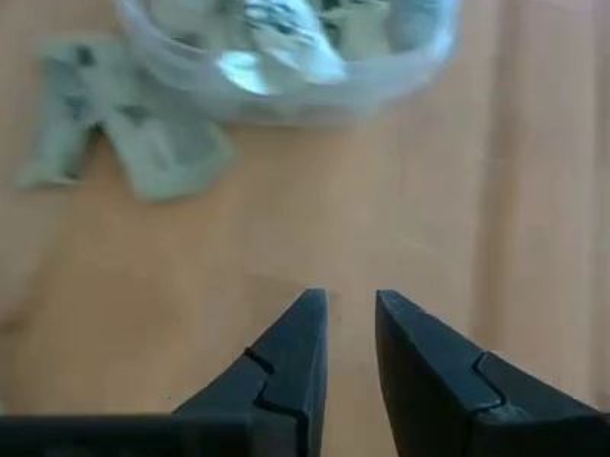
Query: What depth does the camera see pixel (x=95, y=124) at? Round it.
Result: 0.16 metres.
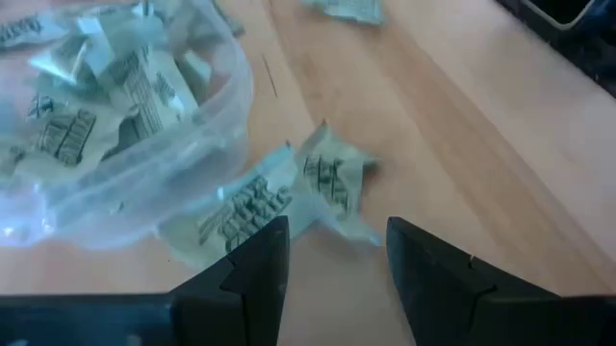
Query: What depth does the camera see pixel (x=555, y=124) at? Round it.
Result: 0.14 metres.
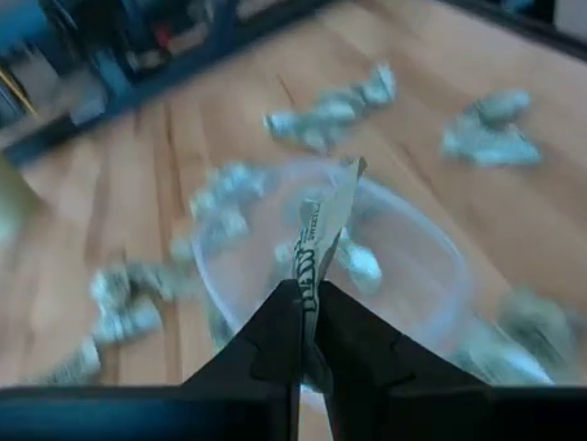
Query: What depth does the camera see pixel (x=351, y=127) at? Round it.
Result: 0.34 metres.
